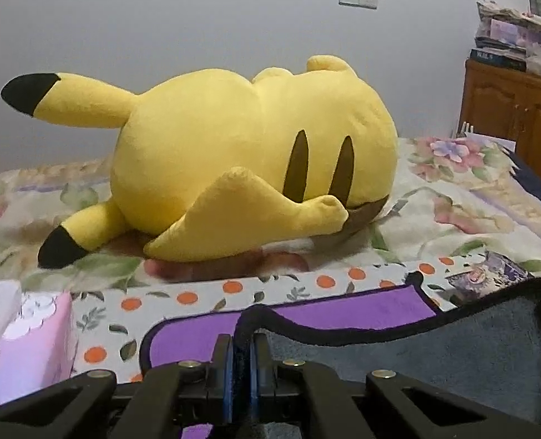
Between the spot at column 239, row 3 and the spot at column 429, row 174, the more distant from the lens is the spot at column 239, row 3.
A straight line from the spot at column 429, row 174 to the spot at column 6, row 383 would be 0.84 metres long.
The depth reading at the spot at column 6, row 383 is 0.21 metres.
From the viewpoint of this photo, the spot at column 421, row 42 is 1.63 metres away.
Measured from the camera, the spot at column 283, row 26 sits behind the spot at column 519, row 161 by 0.53 metres.
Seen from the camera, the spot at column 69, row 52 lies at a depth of 1.29 metres.
